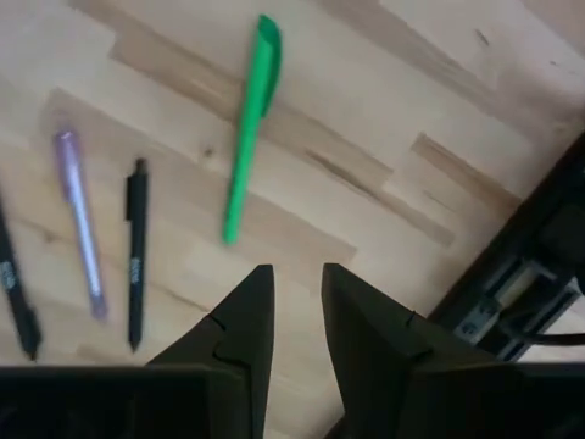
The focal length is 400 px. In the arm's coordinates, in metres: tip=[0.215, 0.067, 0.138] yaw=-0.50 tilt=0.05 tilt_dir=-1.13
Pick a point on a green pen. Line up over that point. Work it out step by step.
Green pen: at (251, 128)
Where the gripper would land: (276, 156)
Gap right in the picture ≈ -0.015 m
Gap up in the picture ≈ 0.018 m
Picture right, in the arm's axes = (cos(yaw), sin(yaw)) = (cos(-0.50), sin(-0.50)) = (0.878, -0.479)
Picture up, in the arm's axes = (-sin(yaw), cos(yaw)) = (0.479, 0.878)
Move = gap right × picture right + gap up × picture up = -0.015 × (0.878, -0.479) + 0.018 × (0.479, 0.878) = (-0.005, 0.023) m
Target = tip + move = (0.215, 0.067) + (-0.005, 0.023) = (0.210, 0.090) m
Length of the move = √((-0.005)² + 0.023²) = 0.024 m
Lined up already (within 0.02 m)? 0.024 ≥ 0.02, so no
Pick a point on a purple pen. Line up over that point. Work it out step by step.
Purple pen: at (81, 220)
Where the gripper would land: (276, 156)
Gap right in the picture ≈ -0.123 m
Gap up in the picture ≈ -0.036 m
Picture right, in the arm's axes = (cos(yaw), sin(yaw)) = (cos(-0.50), sin(-0.50)) = (0.878, -0.479)
Picture up, in the arm's axes = (-sin(yaw), cos(yaw)) = (0.479, 0.878)
Move = gap right × picture right + gap up × picture up = -0.123 × (0.878, -0.479) + (-0.036) × (0.479, 0.878) = (-0.125, 0.027) m
Target = tip + move = (0.215, 0.067) + (-0.125, 0.027) = (0.090, 0.094) m
Length of the move = √((-0.125)² + 0.027²) = 0.128 m
Lined up already (within 0.02 m)? 0.128 ≥ 0.02, so no
